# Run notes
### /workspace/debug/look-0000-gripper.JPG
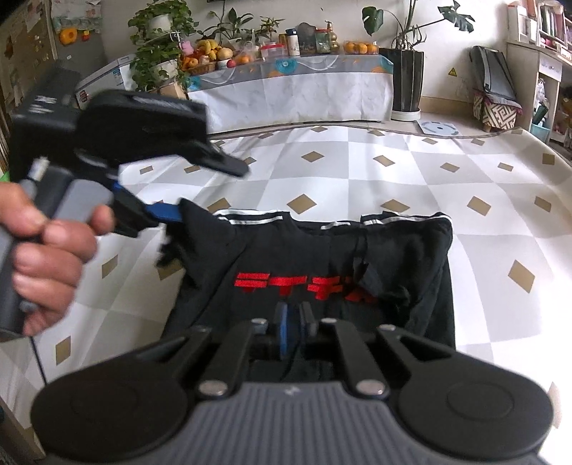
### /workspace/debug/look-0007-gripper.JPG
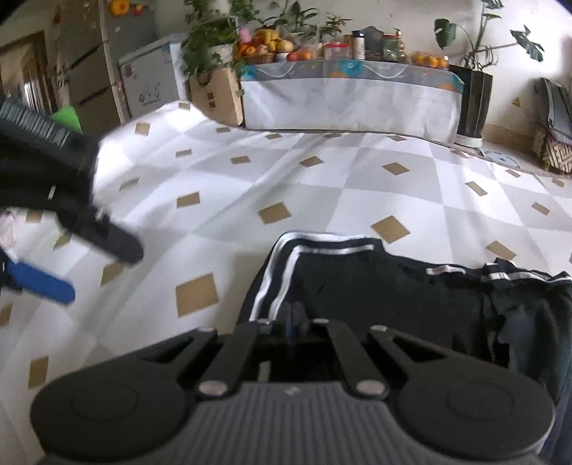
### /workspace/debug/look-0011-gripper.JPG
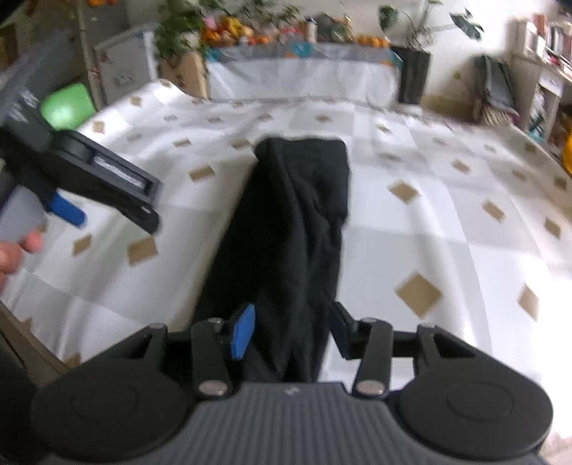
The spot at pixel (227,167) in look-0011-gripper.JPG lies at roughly 0.5m from the camera.
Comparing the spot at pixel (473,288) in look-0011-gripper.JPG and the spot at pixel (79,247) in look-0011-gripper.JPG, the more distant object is the spot at pixel (79,247) in look-0011-gripper.JPG.
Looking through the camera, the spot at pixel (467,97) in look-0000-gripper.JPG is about 1.4m away.
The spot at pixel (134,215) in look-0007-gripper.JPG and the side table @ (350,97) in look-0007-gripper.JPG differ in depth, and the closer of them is the spot at pixel (134,215) in look-0007-gripper.JPG.
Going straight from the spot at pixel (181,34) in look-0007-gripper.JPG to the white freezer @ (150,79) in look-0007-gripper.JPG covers 0.3m.
